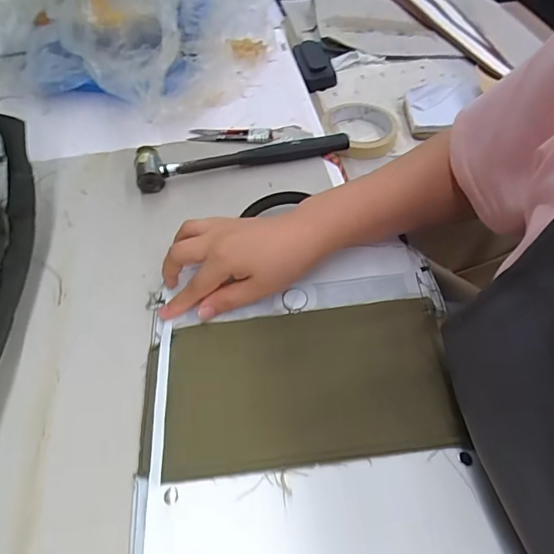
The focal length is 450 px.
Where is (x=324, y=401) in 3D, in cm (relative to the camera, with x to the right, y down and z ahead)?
(3.4, 9.0, 32.2)

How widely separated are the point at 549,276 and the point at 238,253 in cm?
21.6

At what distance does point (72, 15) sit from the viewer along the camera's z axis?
0.526 m

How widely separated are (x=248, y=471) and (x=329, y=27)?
26.28 inches

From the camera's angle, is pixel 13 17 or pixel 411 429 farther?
pixel 13 17

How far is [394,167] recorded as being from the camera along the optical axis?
393 mm

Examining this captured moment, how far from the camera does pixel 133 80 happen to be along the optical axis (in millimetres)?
527

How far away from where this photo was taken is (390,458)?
310 millimetres

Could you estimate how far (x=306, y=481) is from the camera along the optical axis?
0.305 metres

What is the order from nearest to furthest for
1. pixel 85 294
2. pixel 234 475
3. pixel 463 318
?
1. pixel 463 318
2. pixel 234 475
3. pixel 85 294

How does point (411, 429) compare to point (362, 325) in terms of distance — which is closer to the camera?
point (411, 429)

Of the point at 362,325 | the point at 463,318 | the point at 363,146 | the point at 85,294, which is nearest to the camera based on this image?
the point at 463,318

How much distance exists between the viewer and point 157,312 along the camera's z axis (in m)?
0.391

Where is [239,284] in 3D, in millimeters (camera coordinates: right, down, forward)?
(-31, 6, 367)

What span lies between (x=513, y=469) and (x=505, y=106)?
0.229 metres

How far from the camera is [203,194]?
0.506m

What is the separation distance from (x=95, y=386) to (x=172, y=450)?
8.8 centimetres

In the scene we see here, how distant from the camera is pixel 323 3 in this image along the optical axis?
0.734 meters

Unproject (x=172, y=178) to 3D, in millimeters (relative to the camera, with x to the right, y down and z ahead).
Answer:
(-116, -109, 497)

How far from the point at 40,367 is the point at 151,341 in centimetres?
9.0

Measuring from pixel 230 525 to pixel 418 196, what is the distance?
0.963ft

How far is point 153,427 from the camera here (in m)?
0.331

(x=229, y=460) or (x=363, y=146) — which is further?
(x=363, y=146)
